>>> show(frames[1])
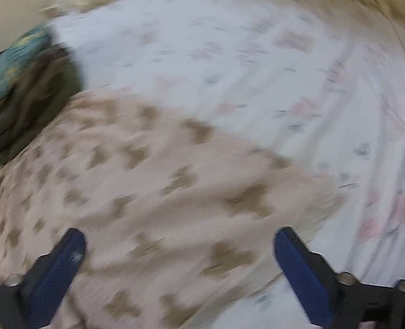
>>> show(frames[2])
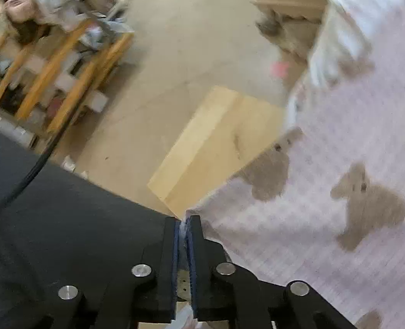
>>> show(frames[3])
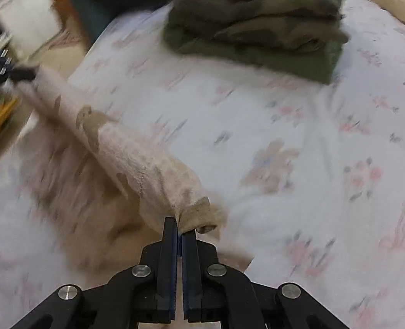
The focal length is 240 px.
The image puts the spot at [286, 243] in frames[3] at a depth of 19.3 cm.
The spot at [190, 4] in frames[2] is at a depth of 130.2 cm.
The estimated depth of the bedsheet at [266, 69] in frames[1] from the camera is 26.0 cm.
